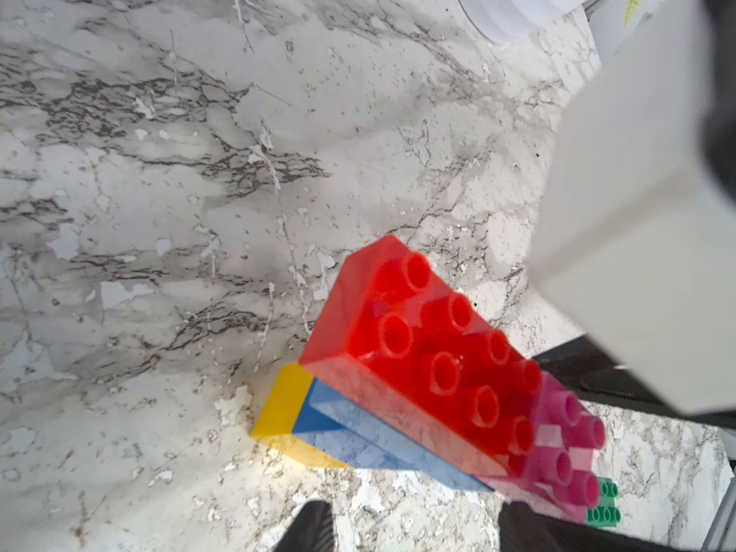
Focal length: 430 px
<question>If you removed whichever of the pink brick at (557, 448) or the long red brick at (424, 348) is further left in the image, which would remain?</question>
<answer>the pink brick</answer>
<question>From the camera's view, which side of the pink brick at (557, 448), left or right, is nearer to the gripper?</question>
<answer>left</answer>
<question>Moving your eyes downward from the top of the picture, which do you hit first: the long red brick at (424, 348) or the pink brick at (557, 448)?</question>
<answer>the long red brick</answer>
